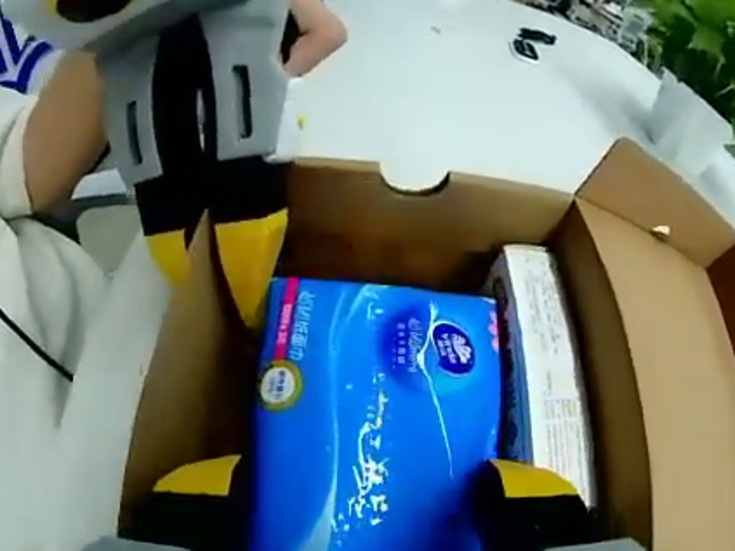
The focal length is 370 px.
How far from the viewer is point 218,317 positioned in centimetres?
13.7

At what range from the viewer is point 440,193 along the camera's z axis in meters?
0.150

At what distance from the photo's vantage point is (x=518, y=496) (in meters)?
0.078

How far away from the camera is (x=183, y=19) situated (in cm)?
9.4

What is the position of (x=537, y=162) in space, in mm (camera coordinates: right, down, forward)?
(172, -116, 332)

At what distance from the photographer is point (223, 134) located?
113 millimetres

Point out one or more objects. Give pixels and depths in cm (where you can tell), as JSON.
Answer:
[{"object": "cardboard shoe box", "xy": [671, 379]}, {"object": "paler flat package", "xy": [544, 371], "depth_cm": 12.6}, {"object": "green plant", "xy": [723, 47]}]

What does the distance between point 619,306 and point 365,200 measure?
0.112m

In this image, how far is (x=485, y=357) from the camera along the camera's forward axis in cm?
13.1

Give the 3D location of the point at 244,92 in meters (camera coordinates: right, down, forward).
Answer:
(-0.041, -0.063, 0.110)

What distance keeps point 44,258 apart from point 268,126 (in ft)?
0.824

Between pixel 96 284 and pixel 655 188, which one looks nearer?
pixel 655 188

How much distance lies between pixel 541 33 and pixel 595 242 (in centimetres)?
88.6

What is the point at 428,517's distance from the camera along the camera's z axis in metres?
0.095

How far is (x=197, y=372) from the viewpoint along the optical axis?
4.78 inches

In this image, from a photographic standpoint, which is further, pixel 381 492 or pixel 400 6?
pixel 400 6

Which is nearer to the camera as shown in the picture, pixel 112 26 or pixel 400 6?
pixel 112 26

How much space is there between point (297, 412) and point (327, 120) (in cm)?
29.0
